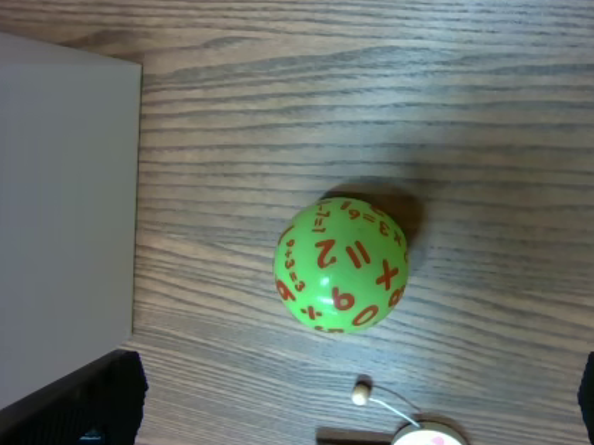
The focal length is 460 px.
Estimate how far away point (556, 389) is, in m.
0.257
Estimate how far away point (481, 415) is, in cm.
27.3
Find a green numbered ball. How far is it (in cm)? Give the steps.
Position in the image: (342, 241)
Edges: (274, 265), (407, 265)
Size in pixels = 407 - 274 = 133 px
True size ≈ 6.1 cm
Distance = focal length · true size / size in pixels = 460 · 6.1 / 133 = 21.1 cm
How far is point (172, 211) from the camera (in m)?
0.280
